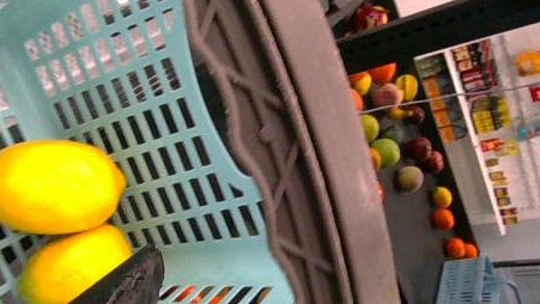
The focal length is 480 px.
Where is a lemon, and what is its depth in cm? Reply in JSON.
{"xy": [42, 187], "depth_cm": 29.6}
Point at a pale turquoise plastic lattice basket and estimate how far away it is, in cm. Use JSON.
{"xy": [55, 25], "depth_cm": 33.4}
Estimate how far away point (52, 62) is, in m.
0.344
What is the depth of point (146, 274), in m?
0.093
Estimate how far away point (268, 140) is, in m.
0.091
